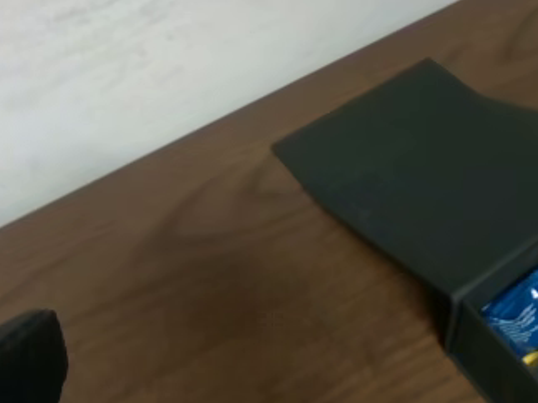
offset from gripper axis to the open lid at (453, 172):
Right 120 mm and down 142 mm
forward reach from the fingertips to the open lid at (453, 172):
318 mm
